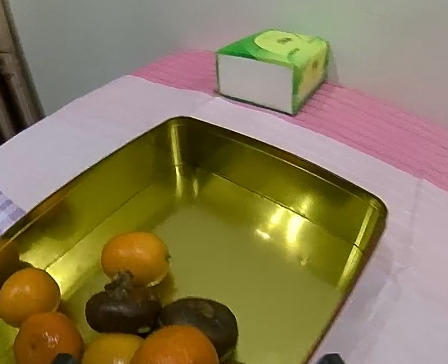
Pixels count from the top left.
- Tell me how far into the scene the gold metal tray at (333,200) sits, measured from the camera.
A) 21.9 cm
B) 45.3 cm
- A) 21.9 cm
- Tell me how far into the scene the surface at (384,130) sits, measured from the camera.
A) 11.0 cm
B) 35.8 cm
C) 19.9 cm
- B) 35.8 cm
- Tell me how far into the scene the surface at (29,240) sits, measured from the camera.
A) 19.1 cm
B) 9.2 cm
- A) 19.1 cm
- Tell me how far into the scene the surface at (119,94) sits, measured from the camera.
A) 42.4 cm
B) 19.3 cm
- A) 42.4 cm
- Tell me how far into the scene the surface at (238,44) sits, measured from the camera.
A) 73.9 cm
B) 37.9 cm
- B) 37.9 cm
- Tell me how far into the scene the surface at (296,224) sits, measured from the camera.
A) 37.4 cm
B) 24.2 cm
- B) 24.2 cm
- Which one's nearer, the surface at (127,260) or the surface at (23,151)?
A) the surface at (127,260)
B) the surface at (23,151)
- A) the surface at (127,260)
- Work out how far the gold metal tray at (333,200) is from the surface at (127,260).
A) 9.0 cm
B) 13.5 cm
- B) 13.5 cm
